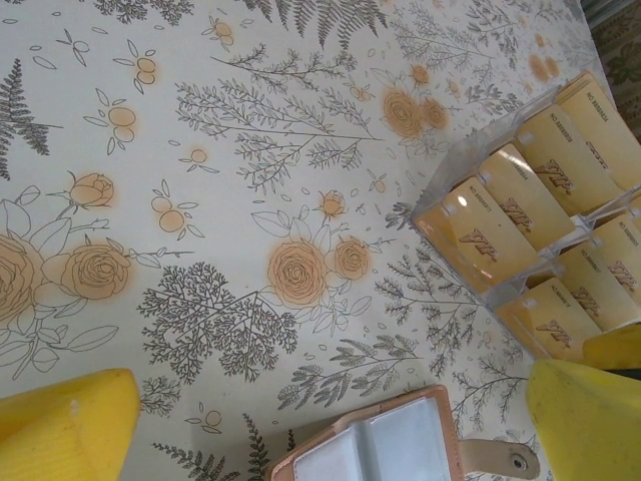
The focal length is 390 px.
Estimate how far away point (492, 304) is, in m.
0.315
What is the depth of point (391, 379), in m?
0.253
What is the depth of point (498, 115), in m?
0.407
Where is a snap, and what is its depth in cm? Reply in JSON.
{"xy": [496, 459], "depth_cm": 24.7}
